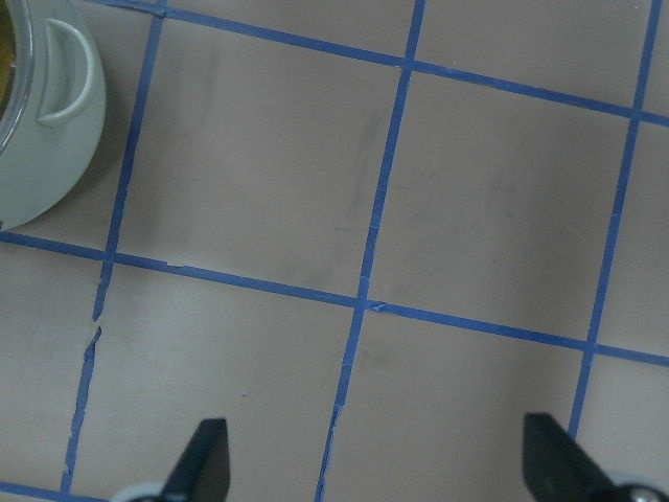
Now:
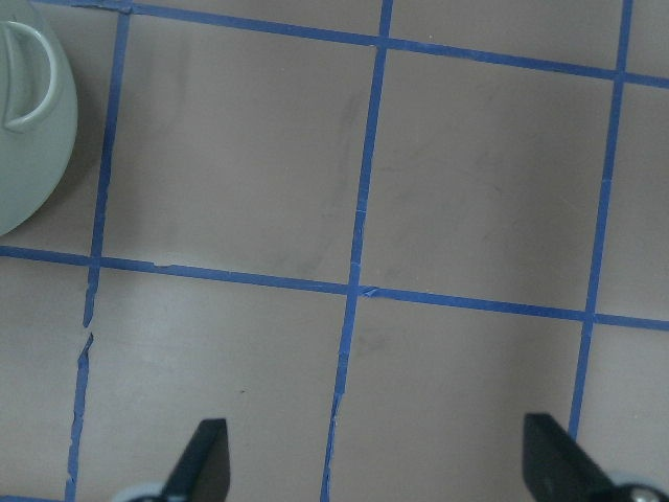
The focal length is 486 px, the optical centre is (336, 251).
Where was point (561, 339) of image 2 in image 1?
[561, 367]
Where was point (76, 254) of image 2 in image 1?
[92, 248]
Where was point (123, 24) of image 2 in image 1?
[156, 27]
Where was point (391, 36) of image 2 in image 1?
[416, 58]
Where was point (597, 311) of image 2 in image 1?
[598, 341]
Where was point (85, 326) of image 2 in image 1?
[94, 320]
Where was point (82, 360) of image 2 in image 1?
[88, 353]
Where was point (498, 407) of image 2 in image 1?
[494, 429]
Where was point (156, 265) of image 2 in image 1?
[169, 264]
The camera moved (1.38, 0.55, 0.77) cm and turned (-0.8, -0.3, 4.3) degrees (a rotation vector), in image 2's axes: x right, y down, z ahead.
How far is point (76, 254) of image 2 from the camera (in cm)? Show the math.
In image 1: (92, 248)
Lens distortion: small
With the camera's turn undone = (92, 248) rotated by (0.8, 0.3, -4.3) degrees = (95, 259)
Shift in x = 95 - 76 = 19 px
Pixels from centre = 95 - 336 = -241 px
Depth = (focal length * move right - pixels from centre * move ahead) / shift = (486 * 1.38 - (-241) * 0.77) / 19 = (670.68 - (-185.57)) / 19 = 856.25 / 19 = 45.1 cm
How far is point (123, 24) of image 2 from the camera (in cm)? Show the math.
In image 1: (156, 27)
Lens distortion: small
With the camera's turn undone = (156, 27) rotated by (0.8, 0.3, -4.3) degrees = (141, 33)
Shift in x = 141 - 123 = 18 px
Pixels from centre = 141 - 336 = -195 px
Depth = (focal length * move right - pixels from centre * move ahead) / shift = (486 * 1.38 - (-195) * 0.77) / 18 = (670.68 - (-150.15)) / 18 = 820.83 / 18 = 45.6 cm
